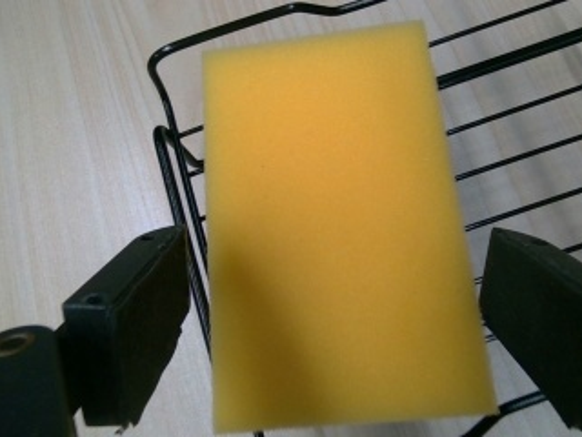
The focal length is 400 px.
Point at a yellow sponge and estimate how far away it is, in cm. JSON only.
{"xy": [348, 341], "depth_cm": 9.8}
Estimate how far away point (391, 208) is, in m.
0.104
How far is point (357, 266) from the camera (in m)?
0.102
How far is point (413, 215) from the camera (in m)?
0.104
